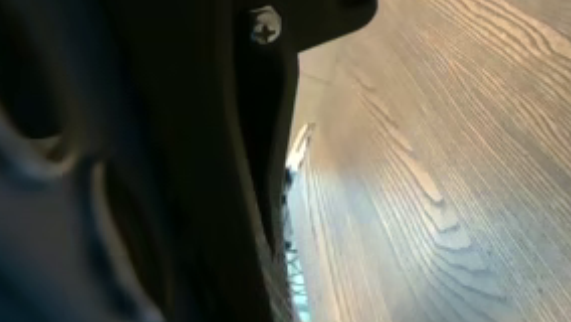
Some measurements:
[request] Estimate how far from the lens the spot at (553, 180) is.
[reply] Approx. 38.9 centimetres.
[request] In this picture, how far from the camera is the spot at (194, 216)?
[reply] Approx. 6.9 centimetres.
[request] Give the range difference of the spot at (383, 258) relative to the spot at (286, 99).
[reply] Approx. 50.2 centimetres.
[request] ok so the spot at (539, 238) and the spot at (322, 81), which one is further away from the camera in this shot
[reply] The spot at (322, 81).
